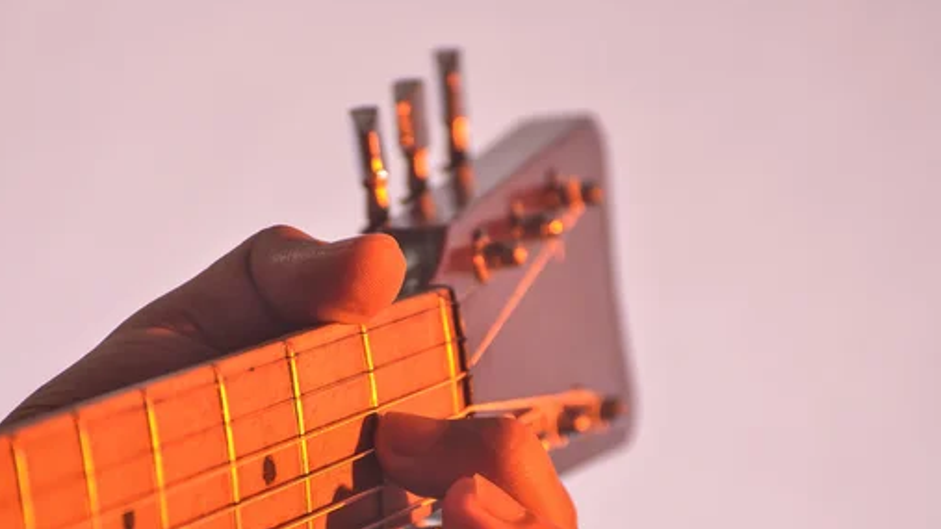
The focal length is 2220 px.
As the crow flies, the headstock at pixel [513, 258] to the black tuning key at pixel [455, 123] is 0.066 meters.
The tuning peg at pixel [412, 134] sits 0.515 meters from the camera.
From the lens, the headstock at pixel [513, 258] is about 0.491 meters away.
The distance from the camera to the surface at [15, 110] minus the distance to the surface at [518, 503] comes out to 0.133 meters.
